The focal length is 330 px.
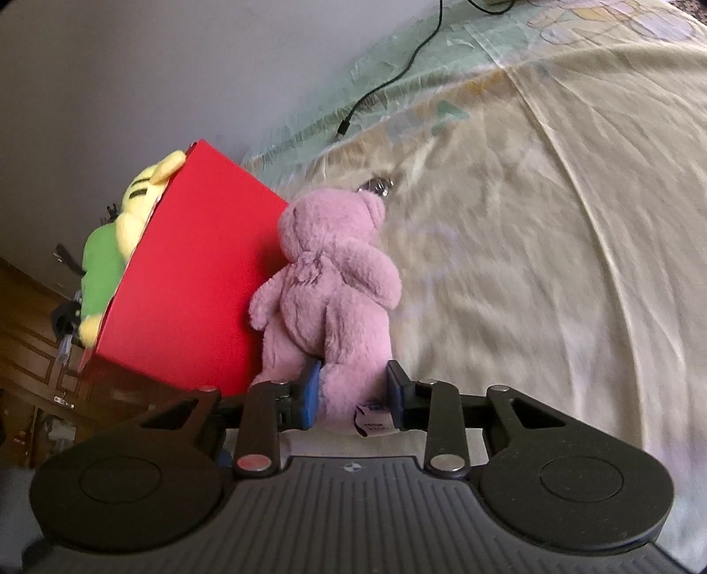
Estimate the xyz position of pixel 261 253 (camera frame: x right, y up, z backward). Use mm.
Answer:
(-78, 29, -267)

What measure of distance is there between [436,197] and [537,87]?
4.74 inches

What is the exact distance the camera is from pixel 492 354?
13.5 cm

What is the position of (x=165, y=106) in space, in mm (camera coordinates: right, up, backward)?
(-440, 422, -585)

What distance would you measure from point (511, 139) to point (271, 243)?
208 mm

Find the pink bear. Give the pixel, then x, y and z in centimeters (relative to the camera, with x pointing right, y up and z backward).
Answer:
(329, 282), at (-1.4, 0.3, -17.3)

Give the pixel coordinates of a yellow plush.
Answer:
(141,198)

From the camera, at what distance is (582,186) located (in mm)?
134

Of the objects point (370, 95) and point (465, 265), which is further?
point (370, 95)

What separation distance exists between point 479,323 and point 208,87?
704 millimetres

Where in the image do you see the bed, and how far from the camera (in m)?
(552, 247), 0.136 m

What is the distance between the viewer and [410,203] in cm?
22.0

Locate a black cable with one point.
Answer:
[343,127]

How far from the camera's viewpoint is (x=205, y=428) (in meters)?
0.070

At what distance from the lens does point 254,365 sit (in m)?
0.233

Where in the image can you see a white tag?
(371, 419)

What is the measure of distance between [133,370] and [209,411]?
0.433 feet

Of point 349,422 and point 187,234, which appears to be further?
point 187,234

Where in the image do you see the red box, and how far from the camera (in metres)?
[190, 274], 0.211 metres

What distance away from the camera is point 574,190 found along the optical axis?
0.137 metres

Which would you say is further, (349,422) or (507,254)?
(507,254)

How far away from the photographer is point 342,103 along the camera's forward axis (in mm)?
420

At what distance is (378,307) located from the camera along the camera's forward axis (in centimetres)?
15.8
